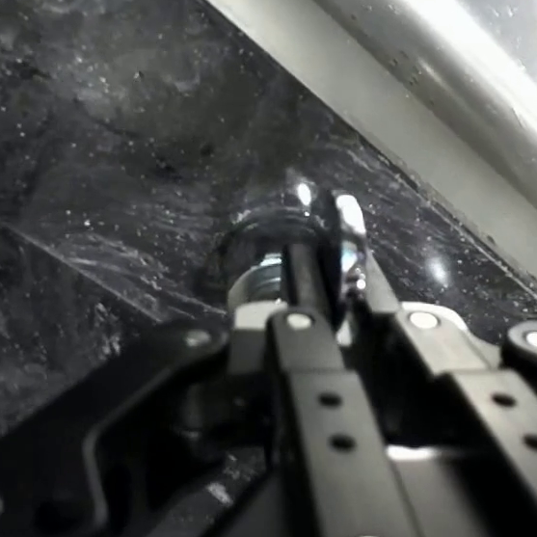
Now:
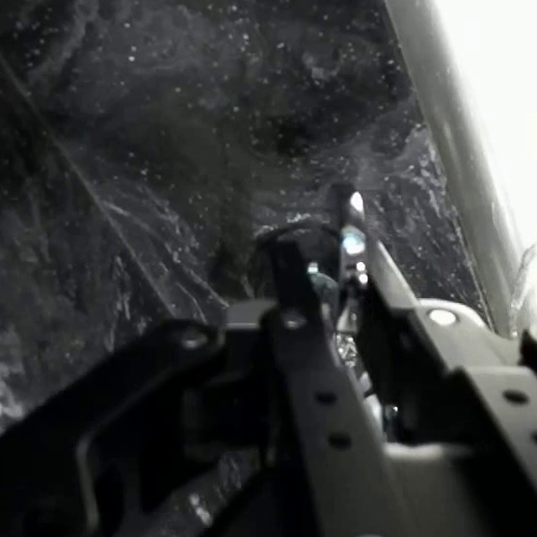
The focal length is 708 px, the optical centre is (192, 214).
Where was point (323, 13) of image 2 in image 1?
[156, 34]
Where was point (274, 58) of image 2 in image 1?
[137, 88]
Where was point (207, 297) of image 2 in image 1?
[203, 311]
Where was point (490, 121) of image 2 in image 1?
[469, 31]
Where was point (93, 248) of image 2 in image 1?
[65, 306]
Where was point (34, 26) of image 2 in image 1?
out of view
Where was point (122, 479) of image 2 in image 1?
on the gripper
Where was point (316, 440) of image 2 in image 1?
on the gripper
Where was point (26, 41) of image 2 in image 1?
out of view
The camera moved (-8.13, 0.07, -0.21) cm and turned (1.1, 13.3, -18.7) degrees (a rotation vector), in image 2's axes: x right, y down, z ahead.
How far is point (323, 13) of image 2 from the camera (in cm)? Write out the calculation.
Same point in image 1: (156, 34)
Lens distortion: small
With the camera's turn undone = (156, 34) rotated by (-1.1, -13.3, 18.7) degrees = (50, 14)
Shift in x = 50 − 323 = -273 px
Pixels from centre = 50 − 192 = -142 px
Depth = (focal length × move right − pixels from centre × move ahead) / shift = (708 × (-8.13) − (-142) × (-0.21)) / (-273) = (-5756.04 − 29.82) / (-273) = -5785.86 / (-273) = 21.2 cm
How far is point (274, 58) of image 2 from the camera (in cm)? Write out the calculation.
Same point in image 1: (137, 88)
Lens distortion: small
With the camera's turn undone = (137, 88) rotated by (-1.1, -13.3, 18.7) degrees = (13, 59)
Shift in x = 13 − 274 = -261 px
Pixels from centre = 13 − 192 = -179 px
Depth = (focal length × move right − pixels from centre × move ahead) / shift = (708 × (-8.13) − (-179) × (-0.21)) / (-261) = (-5756.04 − 37.59) / (-261) = -5793.63 / (-261) = 22.2 cm
